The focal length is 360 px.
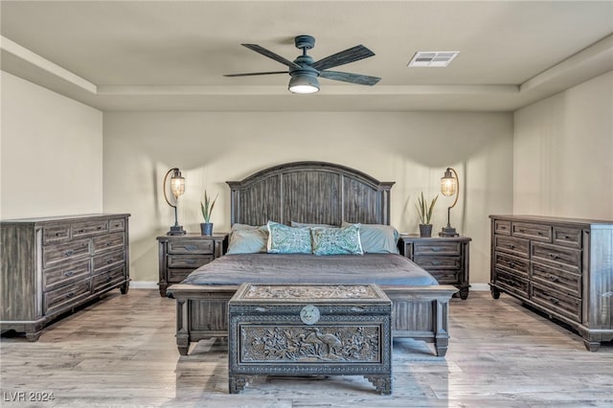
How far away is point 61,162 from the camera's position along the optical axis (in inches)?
176

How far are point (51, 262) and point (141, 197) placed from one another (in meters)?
1.86

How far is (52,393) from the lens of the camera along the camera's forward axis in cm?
243

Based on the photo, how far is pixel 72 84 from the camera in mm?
4039

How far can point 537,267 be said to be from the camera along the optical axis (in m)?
3.86

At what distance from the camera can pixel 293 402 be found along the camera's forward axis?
91.0 inches

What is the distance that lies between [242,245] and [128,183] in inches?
90.4

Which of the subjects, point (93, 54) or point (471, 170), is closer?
point (93, 54)

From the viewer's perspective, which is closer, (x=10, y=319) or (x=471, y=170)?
(x=10, y=319)

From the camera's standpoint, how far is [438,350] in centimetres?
296

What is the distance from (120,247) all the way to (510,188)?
5.57 metres

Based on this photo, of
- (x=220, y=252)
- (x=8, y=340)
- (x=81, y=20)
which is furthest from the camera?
(x=220, y=252)

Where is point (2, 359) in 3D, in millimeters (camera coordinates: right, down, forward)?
(-2491, 1275, 2926)

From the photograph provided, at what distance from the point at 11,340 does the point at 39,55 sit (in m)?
2.71

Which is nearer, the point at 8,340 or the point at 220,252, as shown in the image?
the point at 8,340

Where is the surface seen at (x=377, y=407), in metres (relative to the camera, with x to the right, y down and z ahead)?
(0.45, 1.29, 2.26)

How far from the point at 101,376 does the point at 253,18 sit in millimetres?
2899

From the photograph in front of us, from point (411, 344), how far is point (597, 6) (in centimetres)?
297

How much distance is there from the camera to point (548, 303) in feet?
12.0

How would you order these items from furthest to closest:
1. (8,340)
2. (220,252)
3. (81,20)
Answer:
(220,252) > (8,340) > (81,20)

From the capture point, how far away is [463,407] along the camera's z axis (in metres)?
2.26

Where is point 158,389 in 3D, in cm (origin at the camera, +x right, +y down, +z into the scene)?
(-103, 129, 248)

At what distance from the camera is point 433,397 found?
93.2 inches
